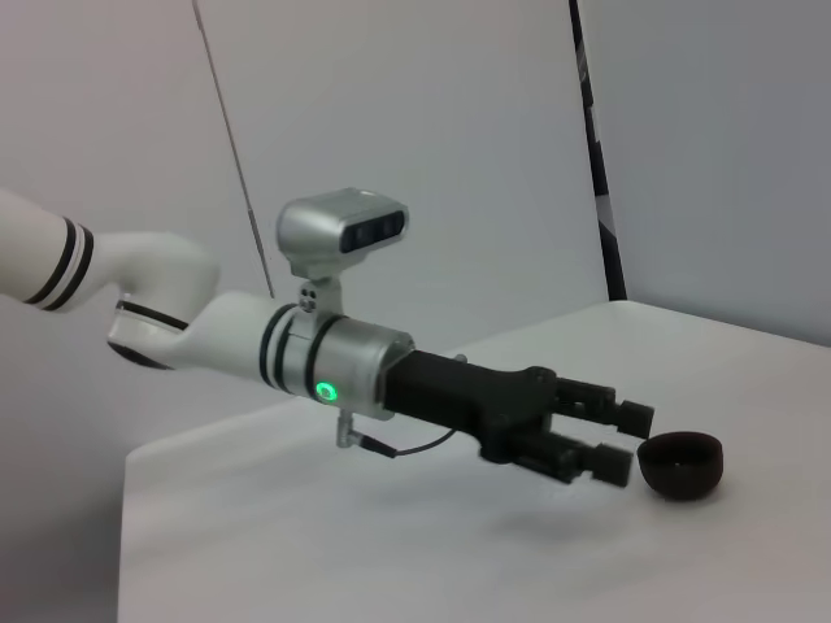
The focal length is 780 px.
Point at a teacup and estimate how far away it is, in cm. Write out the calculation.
Location: (683, 465)
Edges: (680, 431), (680, 501)
Size in the image = 501 − 431 = 70 px
Physical size ≈ 4.5 cm
Distance = focal length × physical size / size in the image = 780 × 4.5 / 70 = 50.1 cm
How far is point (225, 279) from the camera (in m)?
0.800
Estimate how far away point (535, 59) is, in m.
0.868
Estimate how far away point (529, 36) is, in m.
0.859
